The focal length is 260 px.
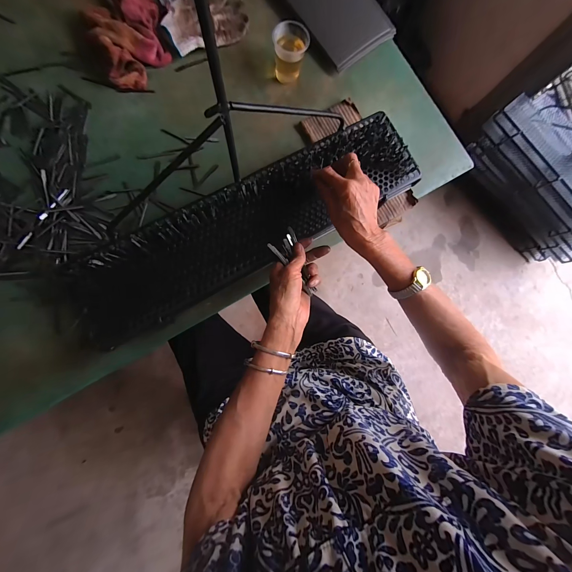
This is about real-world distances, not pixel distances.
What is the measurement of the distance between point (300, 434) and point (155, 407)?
845 mm

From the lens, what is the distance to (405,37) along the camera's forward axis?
107.4 centimetres

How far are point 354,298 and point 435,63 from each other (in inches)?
44.58

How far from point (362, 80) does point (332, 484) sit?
72.0 centimetres

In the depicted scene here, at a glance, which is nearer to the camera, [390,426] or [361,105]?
[390,426]

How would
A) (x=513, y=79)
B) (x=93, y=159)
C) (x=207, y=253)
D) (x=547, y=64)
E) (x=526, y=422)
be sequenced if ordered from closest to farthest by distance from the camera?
(x=526, y=422) < (x=207, y=253) < (x=93, y=159) < (x=547, y=64) < (x=513, y=79)

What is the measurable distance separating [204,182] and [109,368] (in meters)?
0.375

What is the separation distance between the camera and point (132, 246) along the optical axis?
1.300ft

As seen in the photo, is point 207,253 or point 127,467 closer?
point 207,253

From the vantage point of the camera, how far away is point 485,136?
1.031m

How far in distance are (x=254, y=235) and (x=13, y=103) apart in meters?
0.501

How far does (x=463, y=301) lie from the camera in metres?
1.203

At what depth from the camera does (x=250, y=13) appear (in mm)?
524

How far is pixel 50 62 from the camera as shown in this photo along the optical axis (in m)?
0.478

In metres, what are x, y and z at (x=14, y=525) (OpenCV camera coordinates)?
(-0.963, 0.849, 0.921)

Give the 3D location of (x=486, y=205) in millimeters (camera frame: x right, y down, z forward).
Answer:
(971, -392, 1249)

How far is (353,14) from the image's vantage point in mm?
550

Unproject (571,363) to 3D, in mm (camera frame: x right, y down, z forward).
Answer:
(1366, 370, 1248)

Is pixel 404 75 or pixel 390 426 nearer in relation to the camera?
pixel 390 426

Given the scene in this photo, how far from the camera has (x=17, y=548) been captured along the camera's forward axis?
3.020 ft

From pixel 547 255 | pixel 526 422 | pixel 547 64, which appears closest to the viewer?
pixel 526 422

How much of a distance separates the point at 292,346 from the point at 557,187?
48.87 inches

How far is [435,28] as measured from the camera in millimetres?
1064
